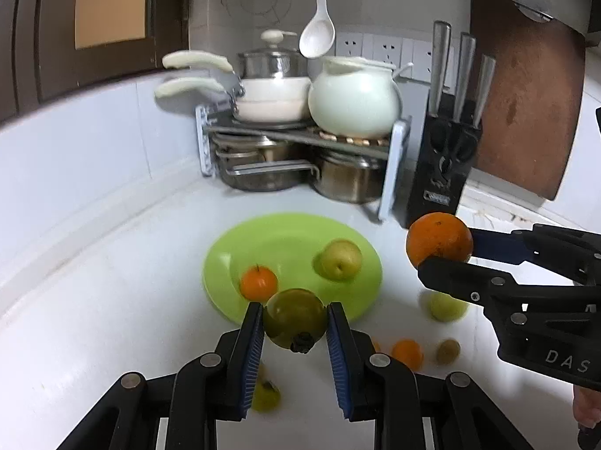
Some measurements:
To fit around the yellow-green pear, the fingers should spread 5.1 cm.
Looking at the brown fruit @ <449, 351> and the black knife block, the one further back is the black knife block.
Of the pair the green apple and the green plate, the one farther out is the green plate.
The z-distance from the camera to the white teapot is 34.8 cm.
The breadth of the green round fruit @ <294, 315> is about 2.7 cm.
The camera sees the green round fruit @ <294, 315> at a depth of 10.6 cm.
In this image, the depth of the yellow-green pear is roughly 30.3 cm.
